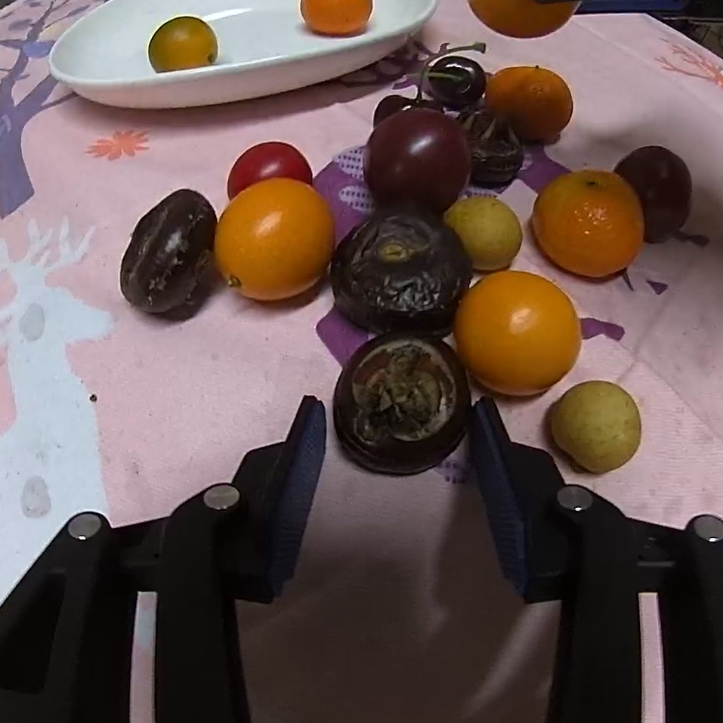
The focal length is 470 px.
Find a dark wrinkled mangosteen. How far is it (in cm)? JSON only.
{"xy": [401, 402], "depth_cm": 11.1}
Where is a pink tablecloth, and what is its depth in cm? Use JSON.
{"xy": [26, 291], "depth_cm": 13.9}
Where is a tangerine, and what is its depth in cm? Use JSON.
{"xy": [337, 4], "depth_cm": 23.8}
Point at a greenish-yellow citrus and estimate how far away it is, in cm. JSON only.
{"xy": [182, 43], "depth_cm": 19.5}
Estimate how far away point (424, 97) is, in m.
0.23
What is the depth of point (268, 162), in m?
0.15
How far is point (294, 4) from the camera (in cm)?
29.9
